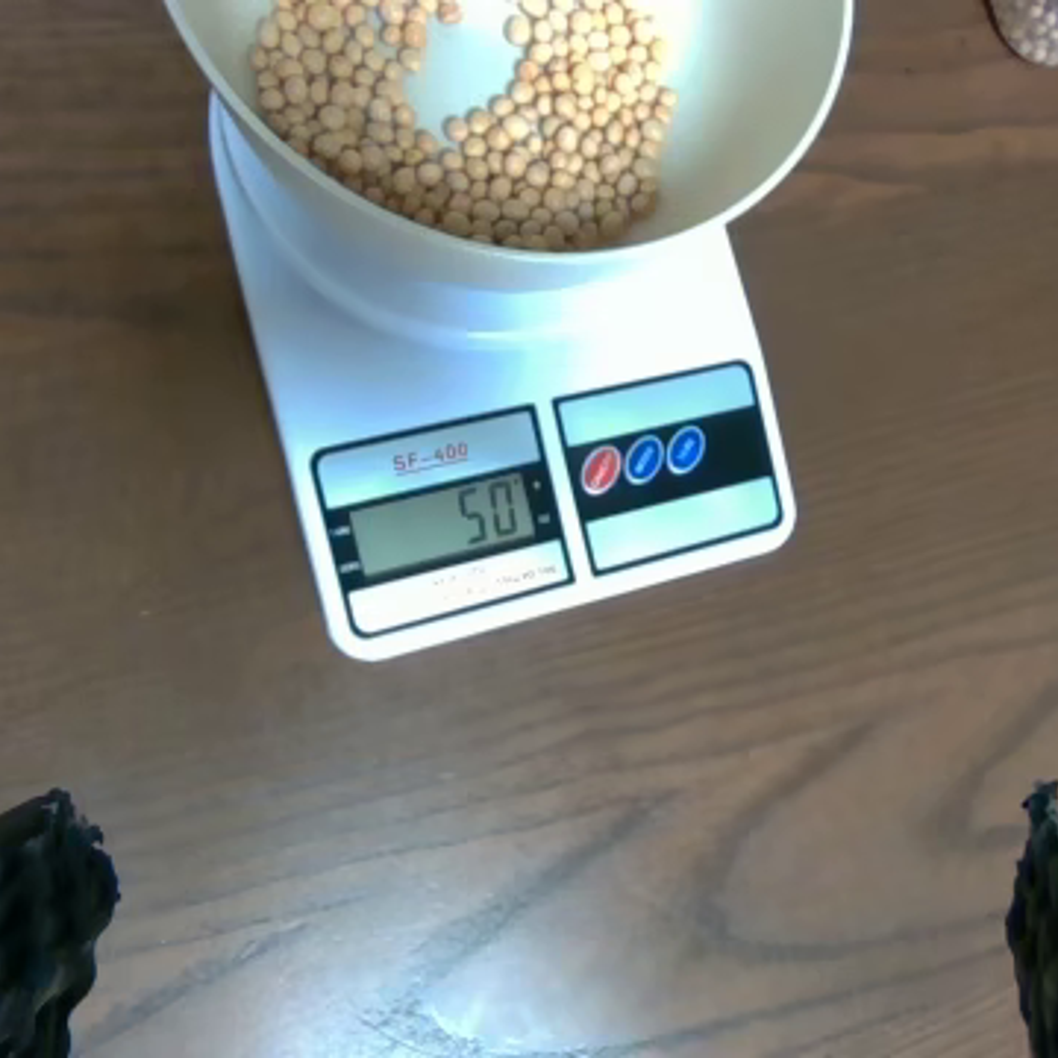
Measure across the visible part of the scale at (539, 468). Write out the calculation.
Real size ~ 14.9 cm
Edge pixels: (269, 387), (736, 270)
Size in the image = sqrt((736 - 269)**2 + (387 - 270)**2) = 481 px
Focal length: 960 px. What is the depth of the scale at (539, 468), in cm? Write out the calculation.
Distance from the camera = focal length * real size / size in the image = 960 * 14.9 / 481 = 29.7 cm
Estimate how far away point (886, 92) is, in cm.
36.2
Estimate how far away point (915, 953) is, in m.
0.317
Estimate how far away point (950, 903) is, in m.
0.323
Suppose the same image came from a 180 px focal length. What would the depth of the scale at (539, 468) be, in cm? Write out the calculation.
Distance from the camera = focal length * real size / size in the image = 180 * 14.9 / 481 = 5.6 cm
